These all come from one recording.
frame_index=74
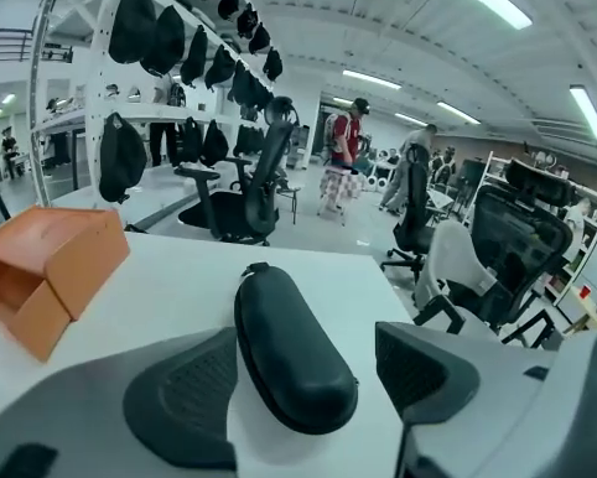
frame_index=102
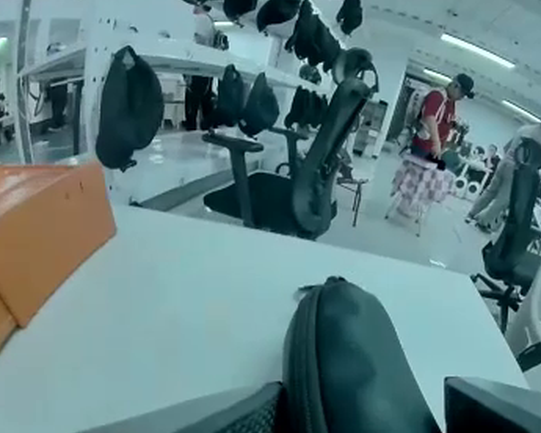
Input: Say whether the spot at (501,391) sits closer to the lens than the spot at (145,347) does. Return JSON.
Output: {"estimate": true}
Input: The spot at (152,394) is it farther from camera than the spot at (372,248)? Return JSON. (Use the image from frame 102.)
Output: {"estimate": false}
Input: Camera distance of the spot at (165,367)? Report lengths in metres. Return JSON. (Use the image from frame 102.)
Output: {"estimate_m": 0.142}
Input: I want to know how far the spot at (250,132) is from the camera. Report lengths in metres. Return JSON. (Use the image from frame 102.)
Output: {"estimate_m": 1.094}
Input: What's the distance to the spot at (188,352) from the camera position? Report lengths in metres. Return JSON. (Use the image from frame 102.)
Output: {"estimate_m": 0.153}
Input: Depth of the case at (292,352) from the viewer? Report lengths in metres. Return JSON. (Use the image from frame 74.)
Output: {"estimate_m": 0.123}
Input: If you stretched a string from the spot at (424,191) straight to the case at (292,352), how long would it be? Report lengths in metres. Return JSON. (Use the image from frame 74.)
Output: {"estimate_m": 1.404}
